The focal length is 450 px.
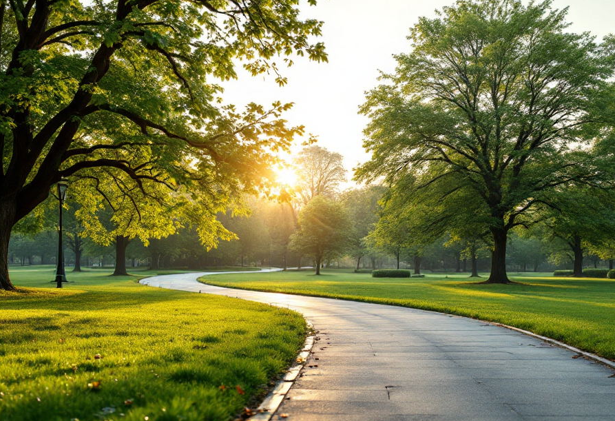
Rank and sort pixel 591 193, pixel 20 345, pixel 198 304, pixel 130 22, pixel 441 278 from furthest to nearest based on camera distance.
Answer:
pixel 441 278 → pixel 591 193 → pixel 198 304 → pixel 130 22 → pixel 20 345

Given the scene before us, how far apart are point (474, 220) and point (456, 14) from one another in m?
15.0

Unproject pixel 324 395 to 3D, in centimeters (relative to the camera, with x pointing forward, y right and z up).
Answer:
(510, 18, -210)

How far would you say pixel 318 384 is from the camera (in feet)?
18.5

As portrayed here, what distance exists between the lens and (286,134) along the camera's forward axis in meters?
13.7

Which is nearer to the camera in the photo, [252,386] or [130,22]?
[252,386]

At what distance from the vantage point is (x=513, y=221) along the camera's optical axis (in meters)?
32.2

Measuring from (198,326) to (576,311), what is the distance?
37.1ft

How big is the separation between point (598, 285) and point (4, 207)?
115 feet

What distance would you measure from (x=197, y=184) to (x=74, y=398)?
43.1 ft

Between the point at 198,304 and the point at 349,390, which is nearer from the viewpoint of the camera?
the point at 349,390

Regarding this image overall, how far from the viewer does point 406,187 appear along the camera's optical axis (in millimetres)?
31413

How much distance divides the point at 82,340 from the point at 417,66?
29.6 m

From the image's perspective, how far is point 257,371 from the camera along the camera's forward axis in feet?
18.5

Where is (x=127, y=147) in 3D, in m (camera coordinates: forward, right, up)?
(18.33, -7.54, 2.60)

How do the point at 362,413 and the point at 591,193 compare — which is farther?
the point at 591,193

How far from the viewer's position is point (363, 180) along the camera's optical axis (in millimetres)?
31213

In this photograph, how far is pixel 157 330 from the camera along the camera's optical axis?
8510mm

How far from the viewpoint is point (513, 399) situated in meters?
5.09

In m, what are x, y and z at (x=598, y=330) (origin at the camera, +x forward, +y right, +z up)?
(9.66, 5.96, -2.48)

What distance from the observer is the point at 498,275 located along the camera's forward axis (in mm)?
32427

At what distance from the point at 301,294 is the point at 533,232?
29.2 meters

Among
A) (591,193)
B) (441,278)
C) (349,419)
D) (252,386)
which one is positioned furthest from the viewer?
(441,278)
